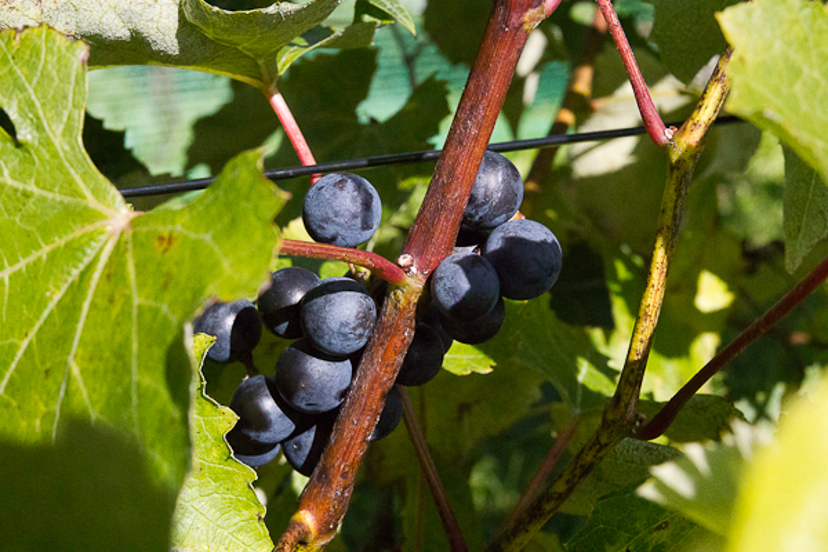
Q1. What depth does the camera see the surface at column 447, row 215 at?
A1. About 208 millimetres

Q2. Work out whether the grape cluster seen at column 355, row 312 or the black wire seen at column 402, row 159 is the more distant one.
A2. The black wire

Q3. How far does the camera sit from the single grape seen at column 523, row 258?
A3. About 213 millimetres

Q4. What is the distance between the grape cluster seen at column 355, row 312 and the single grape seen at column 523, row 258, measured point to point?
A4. About 36 millimetres

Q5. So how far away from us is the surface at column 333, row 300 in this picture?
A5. About 210 millimetres

